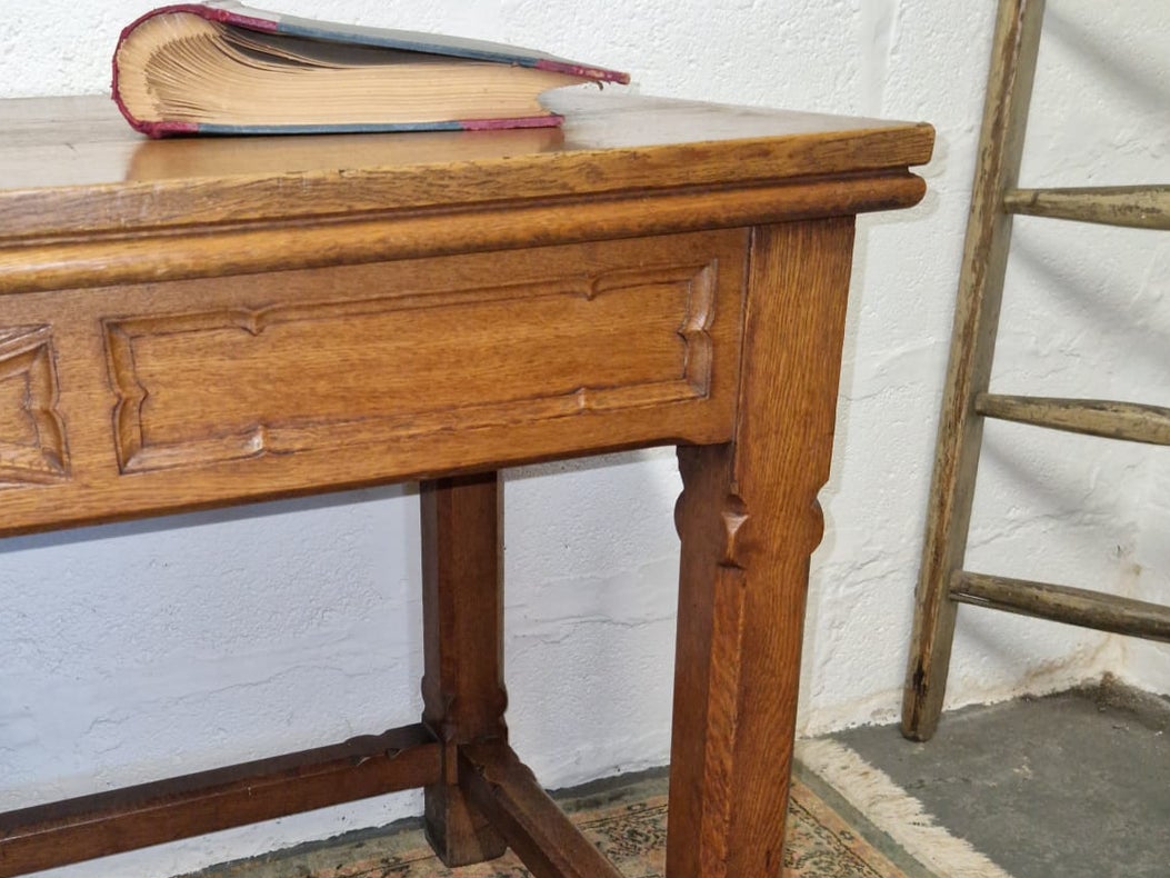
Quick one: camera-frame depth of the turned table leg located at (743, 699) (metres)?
1.211 metres
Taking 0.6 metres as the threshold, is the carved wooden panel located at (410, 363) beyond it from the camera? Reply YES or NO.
YES
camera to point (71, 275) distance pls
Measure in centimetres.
90.7 centimetres
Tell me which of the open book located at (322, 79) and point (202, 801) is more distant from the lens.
point (202, 801)
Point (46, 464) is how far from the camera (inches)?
37.5 inches
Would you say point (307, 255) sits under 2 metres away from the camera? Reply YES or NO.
YES
